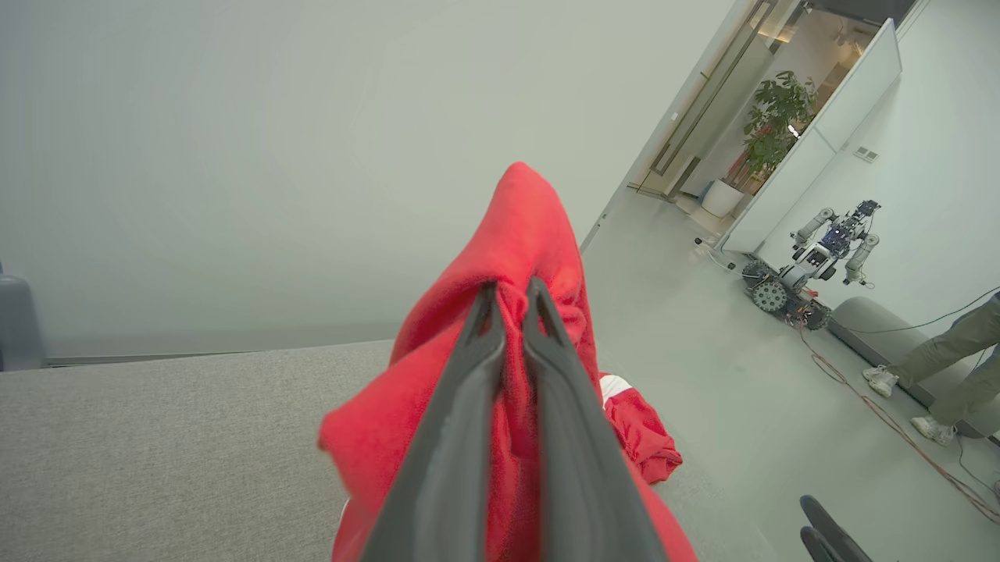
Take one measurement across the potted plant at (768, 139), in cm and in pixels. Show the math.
Physical size ≈ 122.1 cm
Endpoints: (737, 204), (797, 79)
Size in the image = √((797 − 737)² + (204 − 79)²) = 139 px
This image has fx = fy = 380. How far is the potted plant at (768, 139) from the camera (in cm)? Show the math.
Depth = focal length × physical size / size in the image = 380 × 122.1 / 139 = 333.8 cm
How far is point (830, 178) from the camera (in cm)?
284.0
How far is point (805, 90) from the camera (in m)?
3.384
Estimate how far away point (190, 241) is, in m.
0.513
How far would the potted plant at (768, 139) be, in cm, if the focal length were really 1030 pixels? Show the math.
Depth = focal length × physical size / size in the image = 1030 × 122.1 / 139 = 904.8 cm
